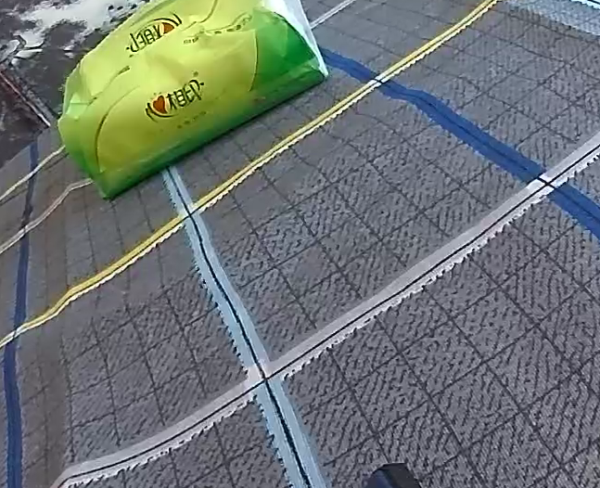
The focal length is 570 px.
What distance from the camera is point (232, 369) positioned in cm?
17.2

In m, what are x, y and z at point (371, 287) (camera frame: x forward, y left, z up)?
(0.170, -0.022, -0.012)

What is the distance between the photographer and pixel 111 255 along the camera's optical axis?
259 millimetres

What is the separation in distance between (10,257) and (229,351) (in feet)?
0.702

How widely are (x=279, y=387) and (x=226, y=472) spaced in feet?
0.094

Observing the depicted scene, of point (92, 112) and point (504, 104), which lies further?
point (92, 112)

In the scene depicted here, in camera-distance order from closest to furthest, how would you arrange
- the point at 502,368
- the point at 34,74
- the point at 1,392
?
1. the point at 502,368
2. the point at 1,392
3. the point at 34,74

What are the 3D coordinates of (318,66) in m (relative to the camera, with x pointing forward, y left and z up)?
(0.270, -0.012, 0.086)

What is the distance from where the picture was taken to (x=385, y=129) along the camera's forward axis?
0.733ft

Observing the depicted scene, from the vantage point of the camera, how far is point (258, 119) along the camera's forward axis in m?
0.281

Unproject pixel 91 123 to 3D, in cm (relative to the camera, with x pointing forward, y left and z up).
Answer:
(26.9, 10.2, 6.2)

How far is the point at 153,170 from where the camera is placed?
289 millimetres

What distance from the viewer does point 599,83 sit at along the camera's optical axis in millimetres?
183

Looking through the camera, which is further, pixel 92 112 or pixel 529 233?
pixel 92 112

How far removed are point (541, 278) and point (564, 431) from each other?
0.044 metres

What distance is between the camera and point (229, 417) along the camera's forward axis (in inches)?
6.27

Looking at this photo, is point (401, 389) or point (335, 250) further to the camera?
point (335, 250)

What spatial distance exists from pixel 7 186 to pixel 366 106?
334 mm

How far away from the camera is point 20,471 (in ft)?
0.590

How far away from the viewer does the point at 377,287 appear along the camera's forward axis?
0.555ft

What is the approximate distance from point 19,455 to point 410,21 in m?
0.274

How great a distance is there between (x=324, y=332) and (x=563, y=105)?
0.386 feet

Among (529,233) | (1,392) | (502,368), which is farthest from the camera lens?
(1,392)
